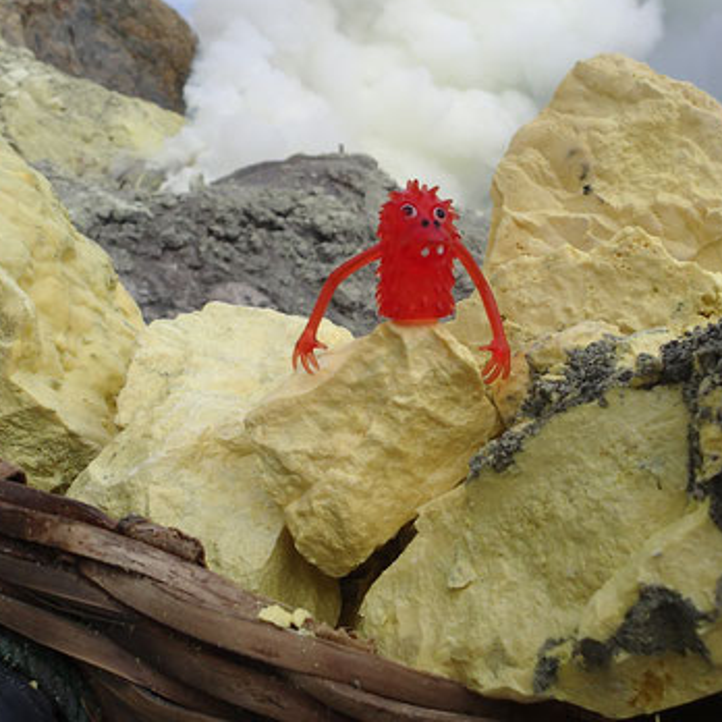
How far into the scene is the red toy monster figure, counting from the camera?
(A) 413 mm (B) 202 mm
(A) 413 mm
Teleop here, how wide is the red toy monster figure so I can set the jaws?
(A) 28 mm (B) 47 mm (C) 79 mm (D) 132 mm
(C) 79 mm
